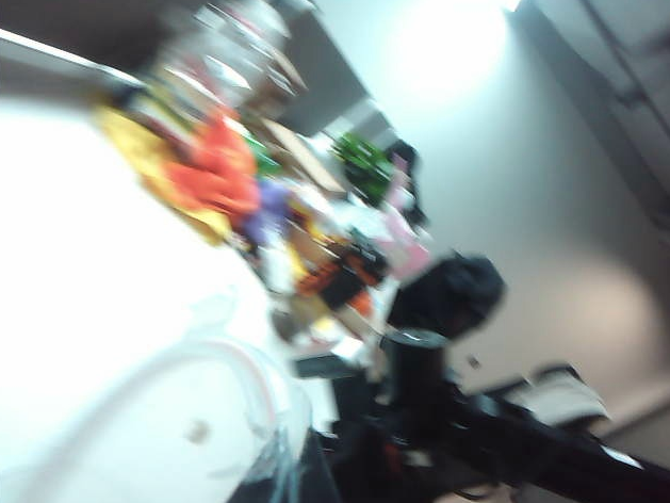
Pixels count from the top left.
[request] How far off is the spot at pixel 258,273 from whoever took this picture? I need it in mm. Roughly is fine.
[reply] 860 mm
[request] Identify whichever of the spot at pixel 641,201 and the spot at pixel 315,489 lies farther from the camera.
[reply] the spot at pixel 641,201
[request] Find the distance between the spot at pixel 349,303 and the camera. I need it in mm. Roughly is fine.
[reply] 777 mm
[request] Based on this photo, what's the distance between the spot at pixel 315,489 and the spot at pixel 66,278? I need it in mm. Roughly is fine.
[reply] 475 mm
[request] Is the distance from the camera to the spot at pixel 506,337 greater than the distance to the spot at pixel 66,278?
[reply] yes
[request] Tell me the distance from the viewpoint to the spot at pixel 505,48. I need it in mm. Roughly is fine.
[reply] 3603 mm
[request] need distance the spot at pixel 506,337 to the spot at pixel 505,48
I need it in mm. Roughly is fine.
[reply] 2282 mm
